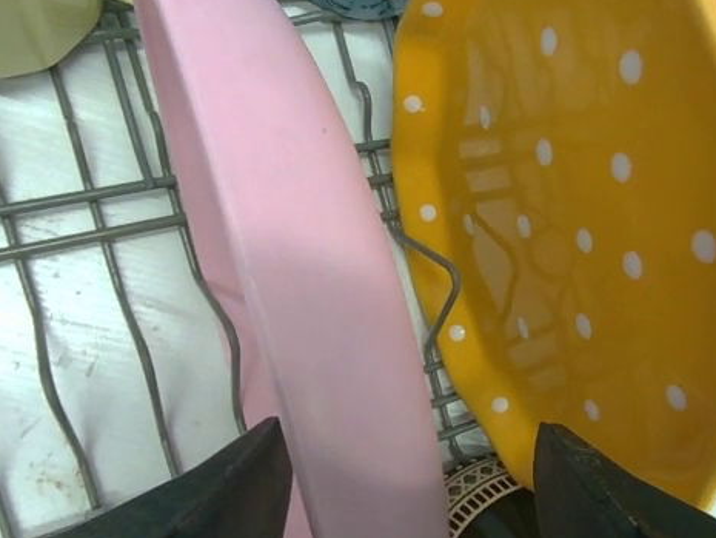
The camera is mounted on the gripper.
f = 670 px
- Which side of the image has the orange dotted plate @ (592, 241) in it, left or right?
= right
- Is the pixel column number of the orange dotted plate @ (592, 241) lower than that of the image's centre column?
= no
